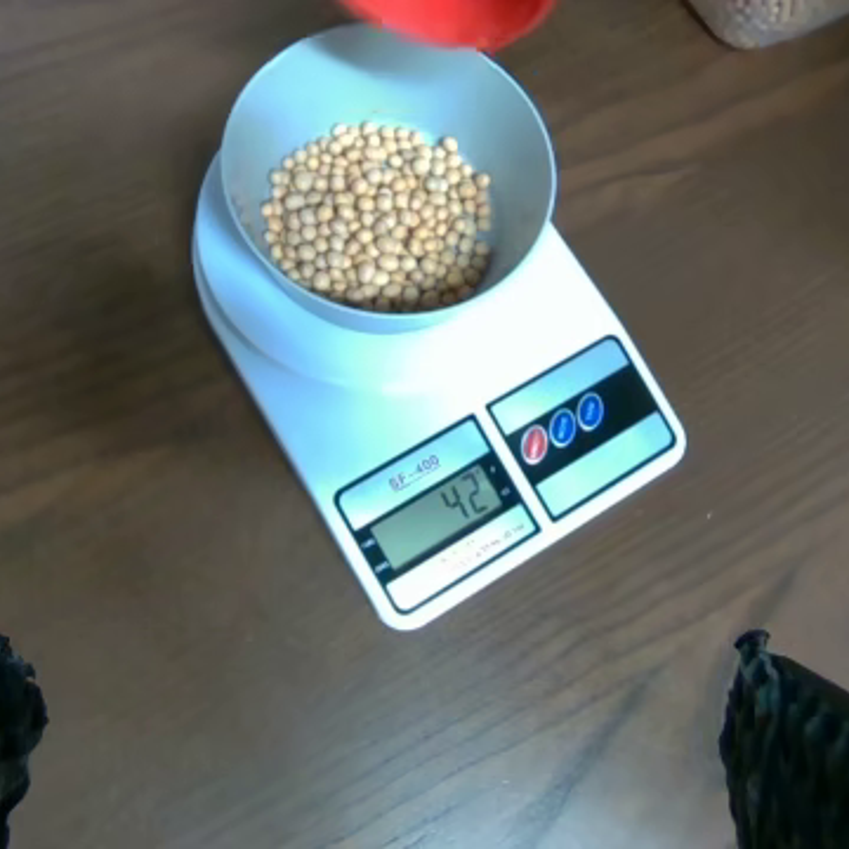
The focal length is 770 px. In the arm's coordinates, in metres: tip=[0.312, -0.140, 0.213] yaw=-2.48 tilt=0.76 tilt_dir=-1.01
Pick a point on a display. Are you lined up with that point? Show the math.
Display: at (463, 498)
Spot straight below the gripper: (333, 672)
Offset right in the image ≈ 0.050 m
Offset up in the image ≈ 0.068 m
Image right, in the arm's axes = (cos(yaw), sin(yaw)) = (cos(-2.48), sin(-2.48)) = (-0.789, -0.614)
Image up, in the arm's axes = (-sin(yaw), cos(yaw)) = (0.614, -0.789)
Move = offset right · image right + offset up · image up = 0.050 · (-0.789, -0.614) + 0.068 · (0.614, -0.789) = (0.002, -0.084) m
New position = tip + move = (0.312, -0.140) + (0.002, -0.084) = (0.314, -0.224) m
Length of the move = √(0.002² + (-0.084)²) = 0.084 m
Lined up (within 0.02 m)? 0.084 ≥ 0.02, so no
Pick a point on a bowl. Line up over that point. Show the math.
Bowl: at (359, 74)
Spot straight below the gripper: (333, 672)
Offset right in the image ≈ 0.003 m
Offset up in the image ≈ 0.225 m
Image right, in the arm's axes = (cos(yaw), sin(yaw)) = (cos(-2.48), sin(-2.48)) = (-0.789, -0.614)
Image up, in the arm's axes = (-sin(yaw), cos(yaw)) = (0.614, -0.789)
Move = offset right · image right + offset up · image up = 0.003 · (-0.789, -0.614) + 0.225 · (0.614, -0.789) = (0.136, -0.179) m
New position = tip + move = (0.312, -0.140) + (0.136, -0.179) = (0.448, -0.319) m
Length of the move = √(0.136² + (-0.179)²) = 0.225 m
Lined up already (within 0.02 m)? 0.225 ≥ 0.02, so no
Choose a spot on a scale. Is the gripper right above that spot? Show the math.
Scale: at (472, 428)
Spot straight below the gripper: (333, 672)
Offset right in the image ≈ 0.054 m
Offset up in the image ≈ 0.096 m
Image right, in the arm's axes = (cos(yaw), sin(yaw)) = (cos(-2.48), sin(-2.48)) = (-0.789, -0.614)
Image up, in the arm's axes = (-sin(yaw), cos(yaw)) = (0.614, -0.789)
Move = offset right · image right + offset up · image up = 0.054 · (-0.789, -0.614) + 0.096 · (0.614, -0.789) = (0.016, -0.109) m
New position = tip + move = (0.312, -0.140) + (0.016, -0.109) = (0.328, -0.249) m
Length of the move = √(0.016² + (-0.109)²) = 0.110 m
Lined up (within 0.02 m)? 0.110 ≥ 0.02, so no
